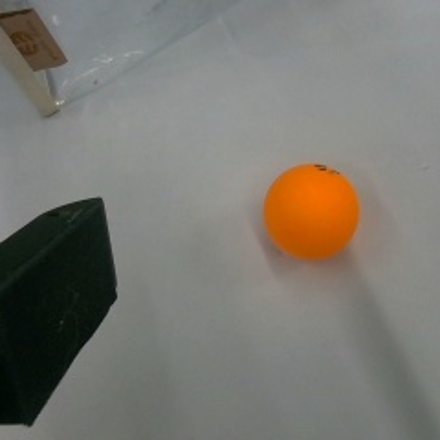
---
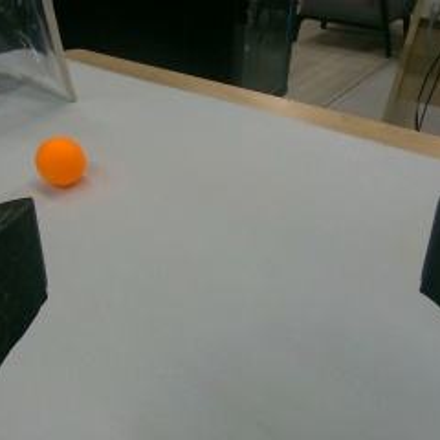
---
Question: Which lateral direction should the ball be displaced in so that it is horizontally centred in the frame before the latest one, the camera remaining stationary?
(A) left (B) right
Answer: A

